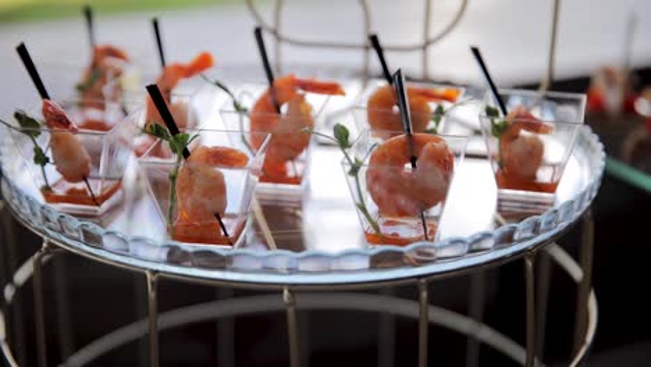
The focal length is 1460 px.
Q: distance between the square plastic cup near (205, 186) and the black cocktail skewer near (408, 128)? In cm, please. 10.7 centimeters.
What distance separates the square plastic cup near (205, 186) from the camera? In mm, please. 739 millimeters.
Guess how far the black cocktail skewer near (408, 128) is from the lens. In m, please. 0.745 meters.
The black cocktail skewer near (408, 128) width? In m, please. 0.004 meters.
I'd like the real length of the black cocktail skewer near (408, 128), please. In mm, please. 89 millimeters.
